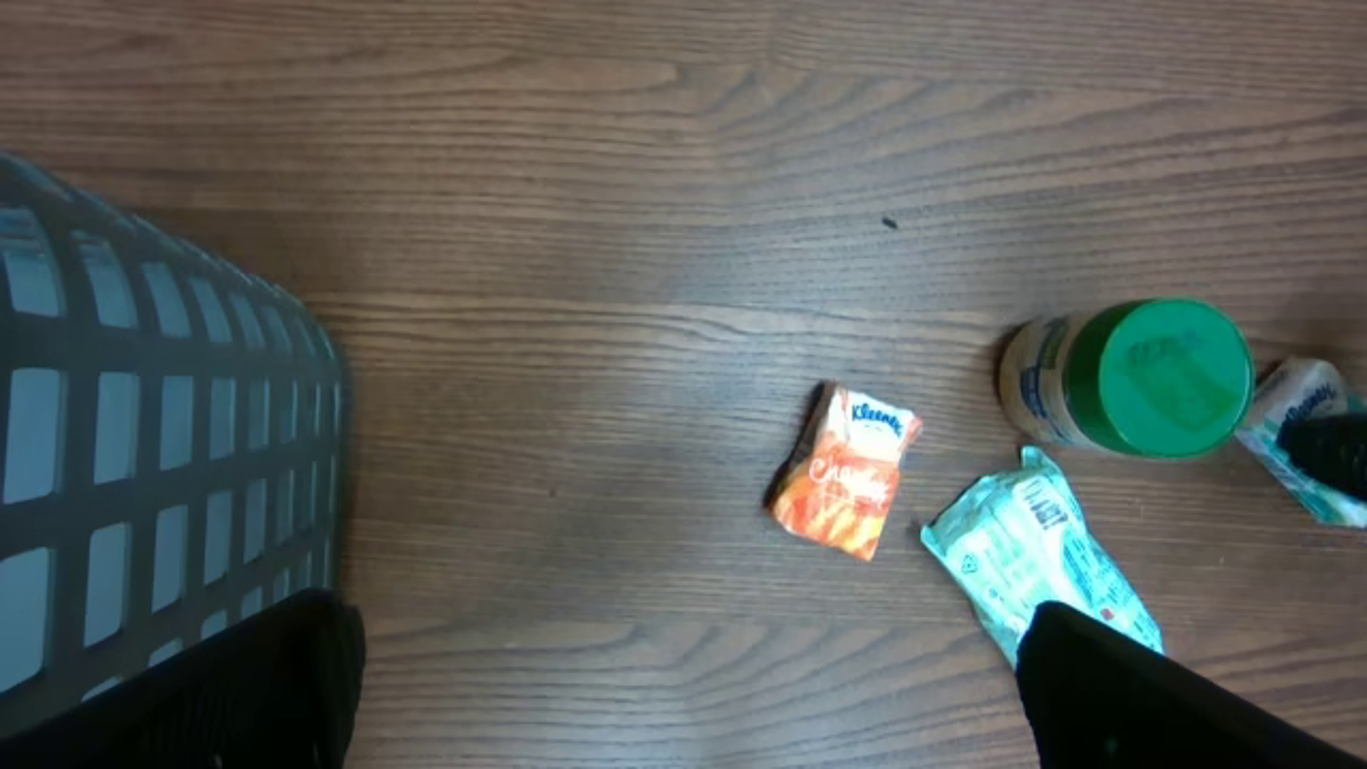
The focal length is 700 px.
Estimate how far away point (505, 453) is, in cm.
35.1
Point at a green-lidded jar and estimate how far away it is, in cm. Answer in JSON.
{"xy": [1126, 377], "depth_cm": 27.6}
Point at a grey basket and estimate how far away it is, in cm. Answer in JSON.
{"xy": [174, 374], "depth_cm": 19.1}
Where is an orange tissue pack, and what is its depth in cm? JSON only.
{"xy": [838, 483], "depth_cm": 32.6}
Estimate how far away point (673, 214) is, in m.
0.353
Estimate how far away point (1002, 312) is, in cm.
36.0
